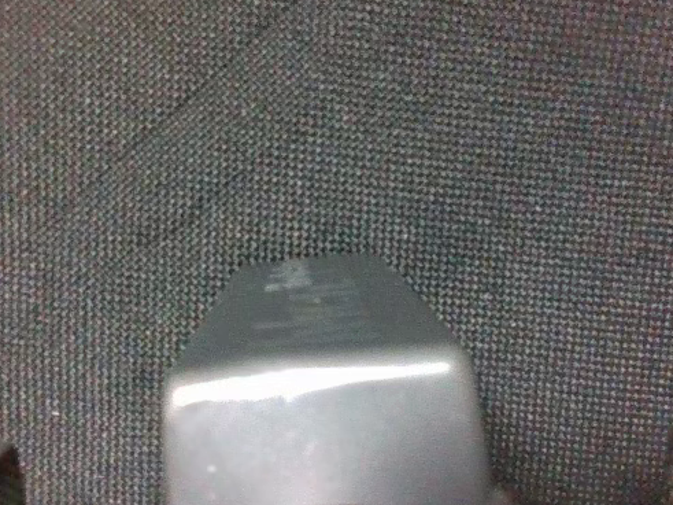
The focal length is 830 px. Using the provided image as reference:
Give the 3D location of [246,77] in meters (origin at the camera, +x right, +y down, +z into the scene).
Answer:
(-0.020, -0.038, 0.183)

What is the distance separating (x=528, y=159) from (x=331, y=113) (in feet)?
0.148

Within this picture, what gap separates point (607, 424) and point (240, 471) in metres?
0.131

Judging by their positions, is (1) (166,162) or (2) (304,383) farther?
(1) (166,162)

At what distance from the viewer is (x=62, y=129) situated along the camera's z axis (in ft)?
0.598

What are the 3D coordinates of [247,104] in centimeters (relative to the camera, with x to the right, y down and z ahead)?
(-1.9, -3.2, 18.3)

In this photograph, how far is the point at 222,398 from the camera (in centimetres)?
8.7

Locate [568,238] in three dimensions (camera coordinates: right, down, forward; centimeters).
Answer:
(5.2, -0.3, 19.0)

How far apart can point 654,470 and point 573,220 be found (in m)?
0.062

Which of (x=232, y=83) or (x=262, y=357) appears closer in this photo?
(x=262, y=357)

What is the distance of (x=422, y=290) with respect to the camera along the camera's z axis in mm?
190

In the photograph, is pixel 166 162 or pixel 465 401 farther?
pixel 166 162

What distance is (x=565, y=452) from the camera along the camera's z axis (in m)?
0.195

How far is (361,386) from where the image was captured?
3.47 inches

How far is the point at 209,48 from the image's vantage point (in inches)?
7.16

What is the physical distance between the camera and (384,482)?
88 mm

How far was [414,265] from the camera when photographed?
0.189 metres

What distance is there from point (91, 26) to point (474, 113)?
85 mm

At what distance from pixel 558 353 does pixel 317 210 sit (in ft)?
0.211

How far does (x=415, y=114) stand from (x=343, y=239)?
0.104 ft

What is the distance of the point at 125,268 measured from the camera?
7.30 inches
